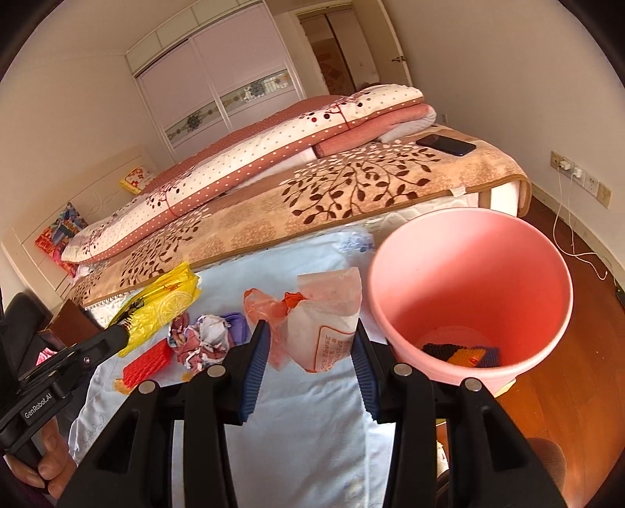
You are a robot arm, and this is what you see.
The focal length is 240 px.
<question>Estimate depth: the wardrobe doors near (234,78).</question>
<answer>Approximately 189.8cm.</answer>
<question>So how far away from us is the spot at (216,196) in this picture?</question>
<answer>Approximately 71.8cm.</answer>
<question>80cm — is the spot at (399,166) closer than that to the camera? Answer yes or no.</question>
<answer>Yes.</answer>
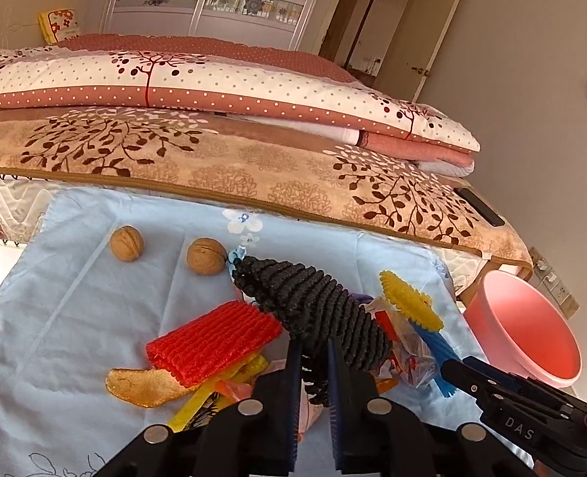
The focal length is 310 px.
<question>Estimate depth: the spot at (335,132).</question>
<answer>Approximately 69.0cm.</answer>
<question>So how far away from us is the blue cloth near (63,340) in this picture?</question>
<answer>Approximately 18.4cm.</answer>
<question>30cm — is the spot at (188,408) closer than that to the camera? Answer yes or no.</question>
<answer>Yes.</answer>
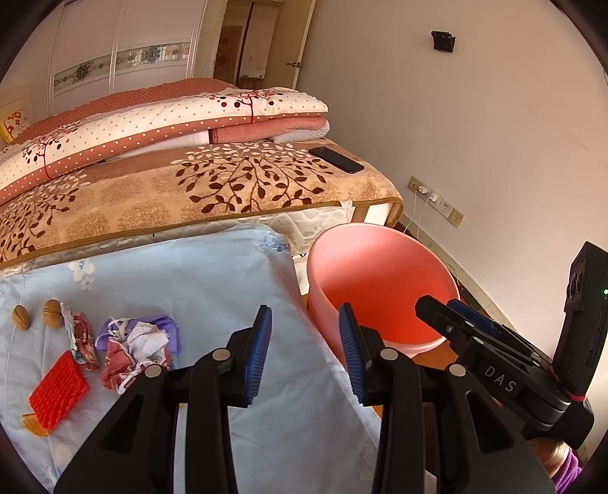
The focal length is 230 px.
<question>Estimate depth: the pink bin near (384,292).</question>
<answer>Approximately 41.8cm.</answer>
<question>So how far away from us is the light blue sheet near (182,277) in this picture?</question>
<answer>Approximately 26.3cm.</answer>
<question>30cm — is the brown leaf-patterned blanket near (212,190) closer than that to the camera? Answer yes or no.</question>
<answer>No.</answer>
